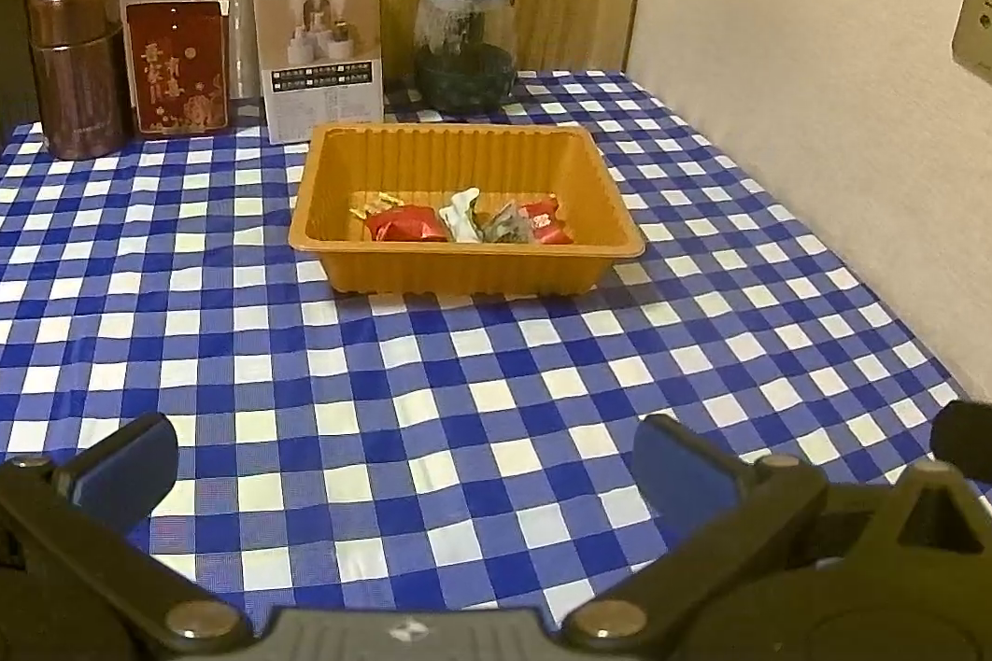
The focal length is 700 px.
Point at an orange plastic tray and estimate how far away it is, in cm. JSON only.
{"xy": [422, 162], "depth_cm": 69.0}
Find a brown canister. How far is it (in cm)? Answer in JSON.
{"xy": [75, 10], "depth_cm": 66.1}
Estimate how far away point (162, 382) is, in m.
0.48
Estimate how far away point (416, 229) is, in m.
0.60
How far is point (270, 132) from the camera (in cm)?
77.6
